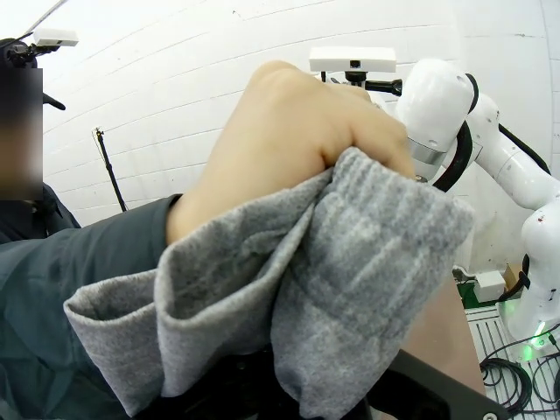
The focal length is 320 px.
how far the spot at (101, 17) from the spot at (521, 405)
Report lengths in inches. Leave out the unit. 103.1
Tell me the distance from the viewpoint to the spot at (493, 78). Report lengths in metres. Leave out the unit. 1.272
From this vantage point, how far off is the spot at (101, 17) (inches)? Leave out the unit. 59.8
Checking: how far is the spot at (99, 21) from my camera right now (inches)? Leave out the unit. 60.3
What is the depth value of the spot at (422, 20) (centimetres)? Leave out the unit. 127.3
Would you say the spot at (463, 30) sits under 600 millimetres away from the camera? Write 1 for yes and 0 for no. 0
